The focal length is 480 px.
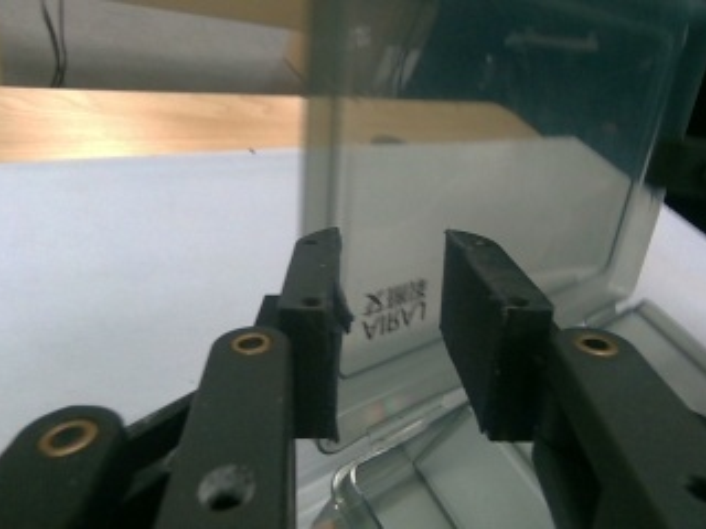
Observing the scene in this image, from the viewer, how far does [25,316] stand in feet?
0.53

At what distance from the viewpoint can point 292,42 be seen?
2.02 m

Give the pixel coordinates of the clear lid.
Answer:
[493, 166]

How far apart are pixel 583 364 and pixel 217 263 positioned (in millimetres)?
173

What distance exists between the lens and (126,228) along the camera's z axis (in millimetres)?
207

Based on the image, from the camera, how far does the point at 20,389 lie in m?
0.15

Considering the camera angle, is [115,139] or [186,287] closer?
[186,287]

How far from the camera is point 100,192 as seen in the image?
217 millimetres

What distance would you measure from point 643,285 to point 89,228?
1.148ft

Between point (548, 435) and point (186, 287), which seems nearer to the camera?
point (548, 435)

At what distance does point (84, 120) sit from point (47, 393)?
19.7 centimetres

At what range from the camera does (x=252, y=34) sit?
210.0 cm

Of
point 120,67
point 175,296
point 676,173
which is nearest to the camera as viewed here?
point 175,296

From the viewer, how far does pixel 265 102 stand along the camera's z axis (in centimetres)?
37.9

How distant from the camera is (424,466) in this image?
0.17 m

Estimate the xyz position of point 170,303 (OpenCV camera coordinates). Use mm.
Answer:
(-72, 15, 188)

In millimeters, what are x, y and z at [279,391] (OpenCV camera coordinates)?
(-10, 16, 62)

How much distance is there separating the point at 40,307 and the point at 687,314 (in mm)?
385
